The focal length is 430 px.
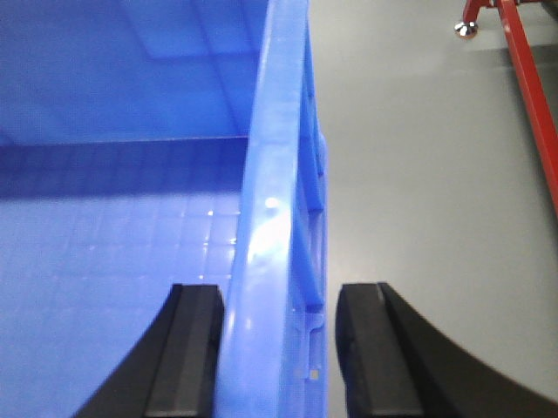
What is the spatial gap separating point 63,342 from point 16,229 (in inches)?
4.13

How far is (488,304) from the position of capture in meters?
1.02

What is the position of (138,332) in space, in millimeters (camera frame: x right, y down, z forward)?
(-114, 112, 352)

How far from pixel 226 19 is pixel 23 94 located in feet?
0.54

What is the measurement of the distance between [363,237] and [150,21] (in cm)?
91.9

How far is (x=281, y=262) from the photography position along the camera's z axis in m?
0.10

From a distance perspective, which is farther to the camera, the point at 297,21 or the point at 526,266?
the point at 526,266

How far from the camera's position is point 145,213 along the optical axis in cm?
31.4

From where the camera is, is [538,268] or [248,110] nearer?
[248,110]

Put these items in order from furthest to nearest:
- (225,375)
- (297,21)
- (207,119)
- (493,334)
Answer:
(493,334), (207,119), (297,21), (225,375)

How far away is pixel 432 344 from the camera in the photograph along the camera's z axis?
0.08 meters

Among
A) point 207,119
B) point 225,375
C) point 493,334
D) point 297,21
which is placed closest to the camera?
point 225,375

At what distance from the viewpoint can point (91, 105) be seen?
0.30 meters

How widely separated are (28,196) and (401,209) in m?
0.94

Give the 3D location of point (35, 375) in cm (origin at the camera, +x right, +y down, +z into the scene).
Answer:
(-15.0, 11.2, 26.9)

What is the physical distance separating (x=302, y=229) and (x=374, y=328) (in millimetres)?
88

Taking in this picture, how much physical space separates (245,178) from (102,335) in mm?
206

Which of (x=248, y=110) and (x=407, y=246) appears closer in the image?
(x=248, y=110)

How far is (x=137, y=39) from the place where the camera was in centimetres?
28.3

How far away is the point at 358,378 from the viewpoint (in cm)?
8.4

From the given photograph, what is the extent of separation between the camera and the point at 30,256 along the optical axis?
1.028 ft

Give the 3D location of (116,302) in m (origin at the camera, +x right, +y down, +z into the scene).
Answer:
(-0.106, 0.071, 0.285)

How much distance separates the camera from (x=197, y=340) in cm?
9.3
